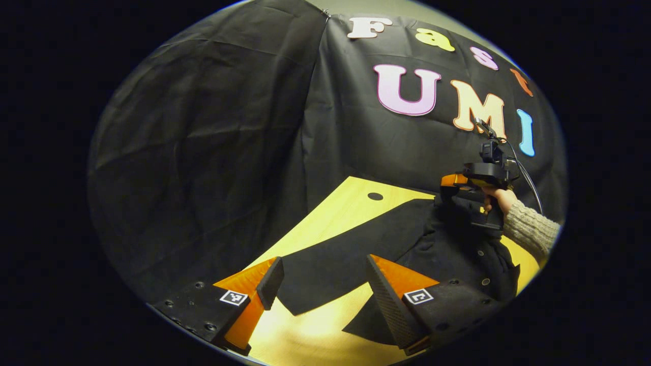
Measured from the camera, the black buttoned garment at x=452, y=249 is 23 centimetres away.
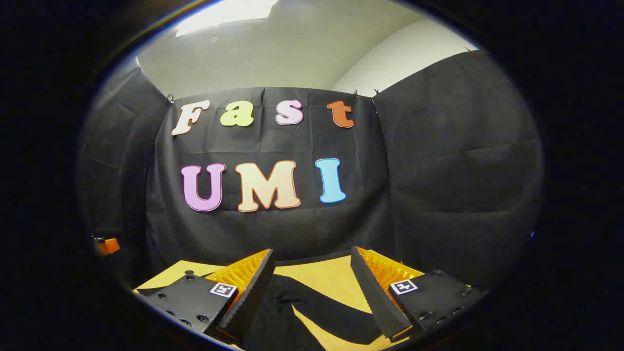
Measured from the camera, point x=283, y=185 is 92 centimetres away.
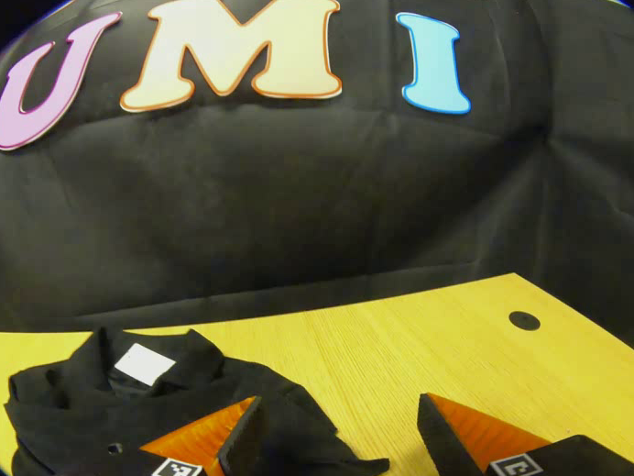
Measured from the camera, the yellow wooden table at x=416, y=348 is 30 centimetres away.
